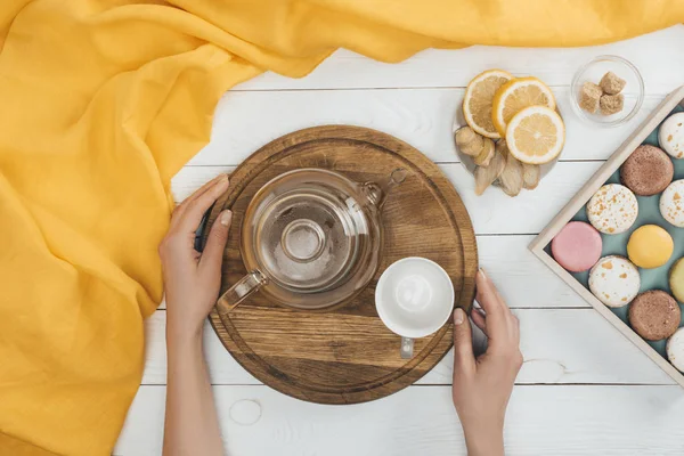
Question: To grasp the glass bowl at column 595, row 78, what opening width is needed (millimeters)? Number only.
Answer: 75

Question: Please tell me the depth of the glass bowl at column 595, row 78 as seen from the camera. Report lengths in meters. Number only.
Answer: 0.942

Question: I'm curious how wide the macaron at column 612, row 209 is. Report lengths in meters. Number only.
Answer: 0.049

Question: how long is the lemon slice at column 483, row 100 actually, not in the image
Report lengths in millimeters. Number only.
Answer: 64

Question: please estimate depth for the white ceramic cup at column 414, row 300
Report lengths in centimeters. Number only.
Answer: 89.5

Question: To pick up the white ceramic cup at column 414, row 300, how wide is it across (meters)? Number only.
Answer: 0.076

